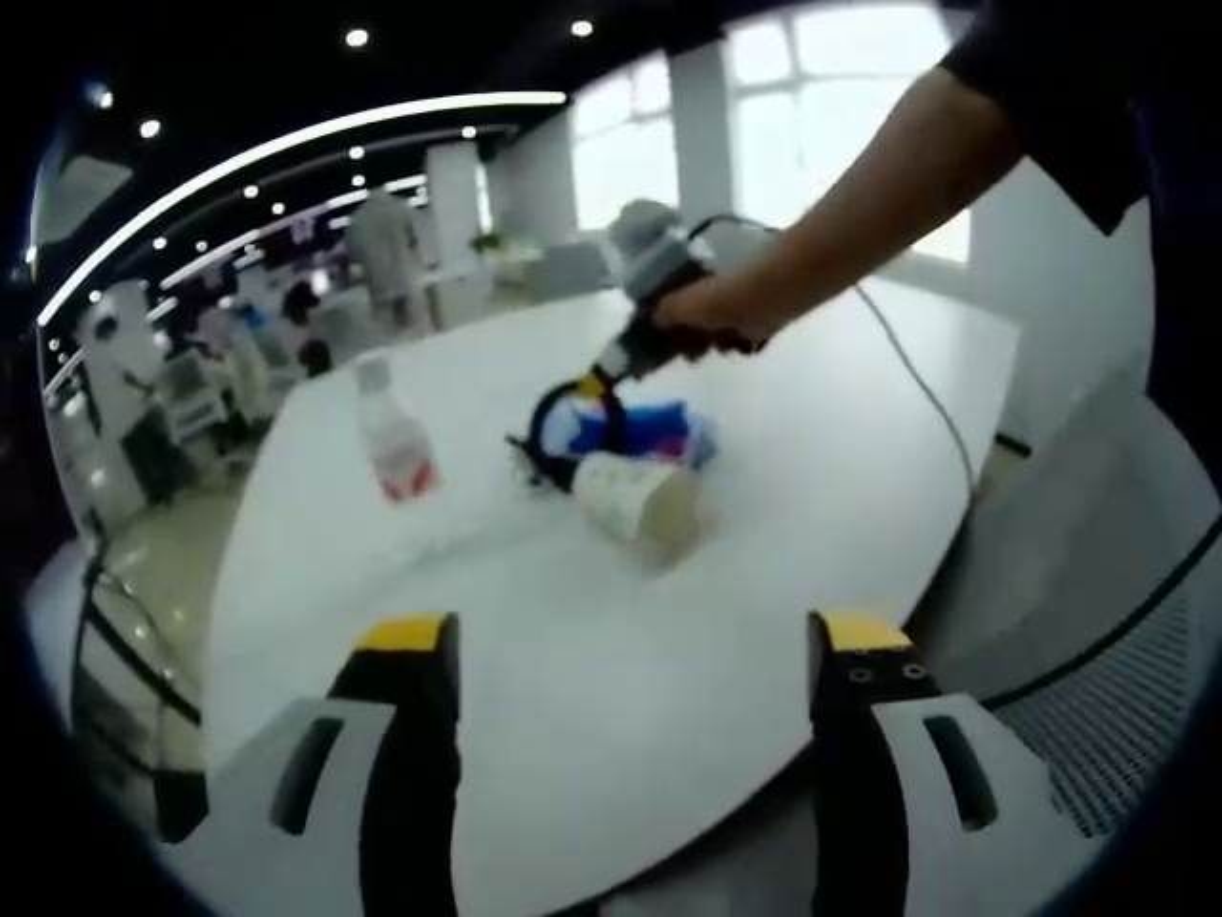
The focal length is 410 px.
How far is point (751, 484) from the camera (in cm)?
37.9
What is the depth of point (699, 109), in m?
2.416
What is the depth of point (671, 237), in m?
0.274
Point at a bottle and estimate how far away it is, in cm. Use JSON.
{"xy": [396, 447], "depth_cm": 26.7}
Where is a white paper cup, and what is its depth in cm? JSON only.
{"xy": [642, 501], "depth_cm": 28.1}
